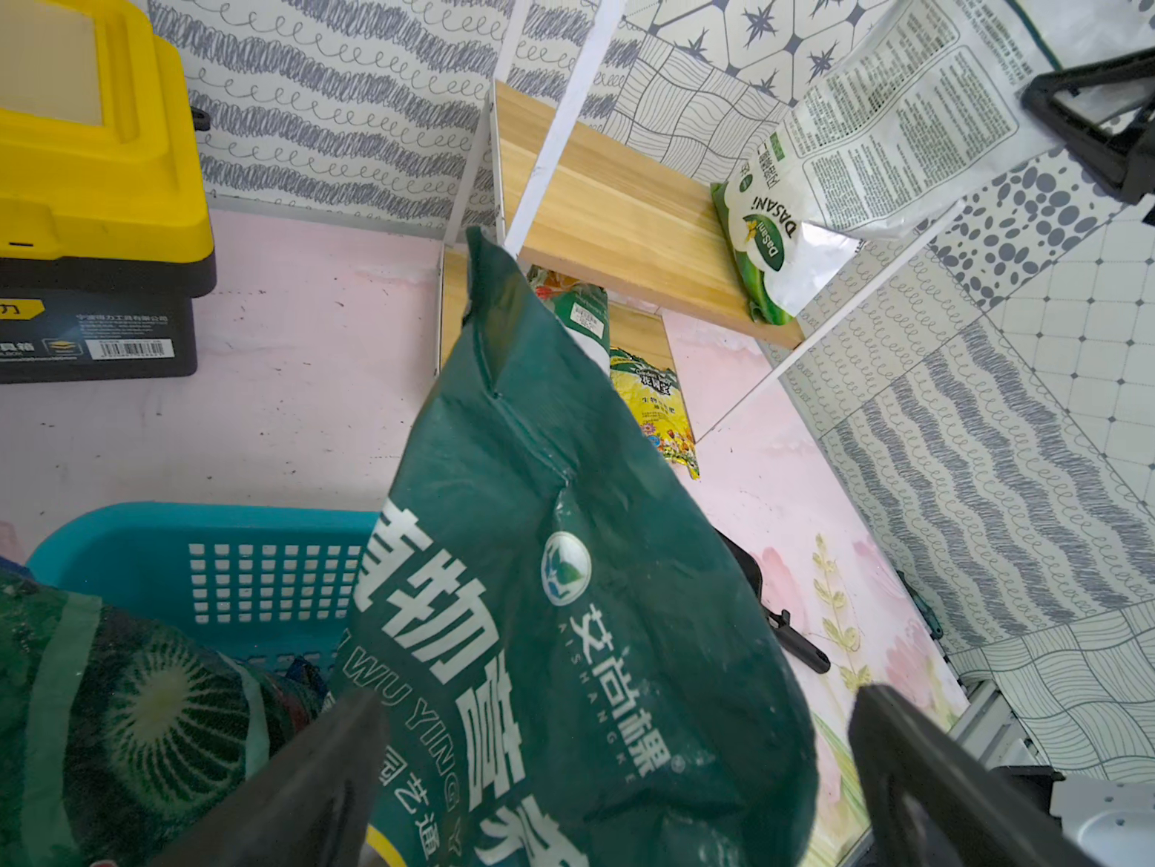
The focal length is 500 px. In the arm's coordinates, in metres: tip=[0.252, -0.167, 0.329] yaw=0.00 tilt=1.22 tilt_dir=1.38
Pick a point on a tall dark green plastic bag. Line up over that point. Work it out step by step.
Tall dark green plastic bag: pixel (565, 651)
Spot straight below the gripper: (496, 780)
Gap right in the image: about 0.006 m
Gap up in the image: about 0.026 m
Image right, in the arm's axes = (cos(yaw), sin(yaw)) = (cos(0.00), sin(0.00)) = (1.000, 0.000)
Image up, in the arm's axes = (-sin(yaw), cos(yaw)) = (0.000, 1.000)
Move = gap right * image right + gap up * image up = 0.006 * (1.000, 0.000) + 0.026 * (0.000, 1.000) = (0.006, 0.026) m
New position = tip + move = (0.252, -0.167) + (0.006, 0.026) = (0.258, -0.141) m
Length of the move = sqrt(0.006^2 + 0.026^2) = 0.027 m
Lined up already (within 0.02 m)? 0.027 >= 0.02, so no
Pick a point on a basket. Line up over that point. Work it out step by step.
Basket: pixel (244, 577)
Spot straight below the gripper: (496, 780)
Gap right in the image: about -0.118 m
Gap up in the image: about 0.105 m
Image right, in the arm's axes = (cos(yaw), sin(yaw)) = (cos(0.00), sin(0.00)) = (1.000, 0.000)
Image up, in the arm's axes = (-sin(yaw), cos(yaw)) = (0.000, 1.000)
Move = gap right * image right + gap up * image up = -0.118 * (1.000, 0.000) + 0.105 * (0.000, 1.000) = (-0.118, 0.105) m
New position = tip + move = (0.252, -0.167) + (-0.118, 0.105) = (0.134, -0.062) m
Length of the move = sqrt((-0.118)^2 + 0.105^2) = 0.158 m
Lined up already (within 0.02 m)? 0.158 >= 0.02, so no
